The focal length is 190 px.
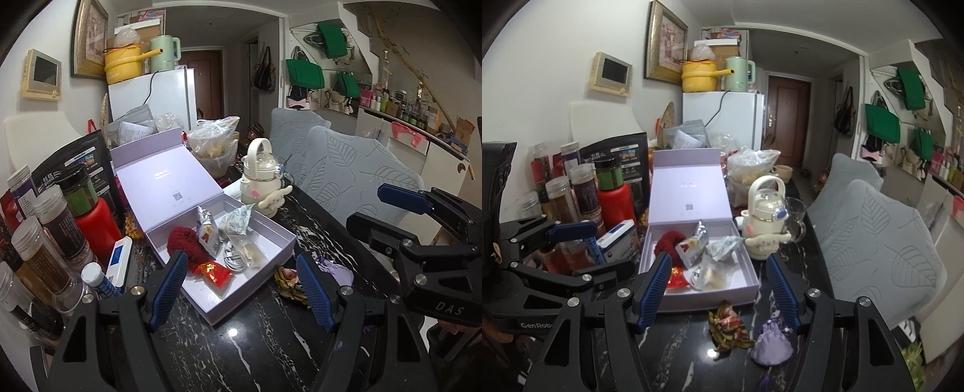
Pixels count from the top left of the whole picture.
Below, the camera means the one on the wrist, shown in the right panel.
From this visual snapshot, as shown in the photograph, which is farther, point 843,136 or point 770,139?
point 770,139

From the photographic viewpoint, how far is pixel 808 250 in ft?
1.524

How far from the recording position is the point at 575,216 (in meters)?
0.321

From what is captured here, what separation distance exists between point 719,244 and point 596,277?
296 millimetres

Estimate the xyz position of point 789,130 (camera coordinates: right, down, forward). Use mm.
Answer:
(1489, -1588, 3485)

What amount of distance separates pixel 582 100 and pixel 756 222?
0.658m

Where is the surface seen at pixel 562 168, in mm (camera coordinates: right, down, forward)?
(-461, -110, 392)

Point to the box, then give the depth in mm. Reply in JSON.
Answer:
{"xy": [711, 300], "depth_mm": 302}

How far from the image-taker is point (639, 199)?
0.543m

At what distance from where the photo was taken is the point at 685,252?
1.280 feet

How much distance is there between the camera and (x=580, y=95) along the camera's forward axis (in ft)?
1.308

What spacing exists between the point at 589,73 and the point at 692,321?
30.51 inches

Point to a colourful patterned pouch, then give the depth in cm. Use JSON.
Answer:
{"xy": [729, 329], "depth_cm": 23.5}

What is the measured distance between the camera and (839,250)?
1.486 feet

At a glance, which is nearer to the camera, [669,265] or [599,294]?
[669,265]

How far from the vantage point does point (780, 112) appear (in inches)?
132.24

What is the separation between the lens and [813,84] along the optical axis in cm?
278.7

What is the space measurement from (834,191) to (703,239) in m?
0.759

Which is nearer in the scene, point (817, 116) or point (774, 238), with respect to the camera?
point (774, 238)

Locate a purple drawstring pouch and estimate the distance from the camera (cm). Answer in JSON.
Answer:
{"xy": [771, 344], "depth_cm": 21.9}
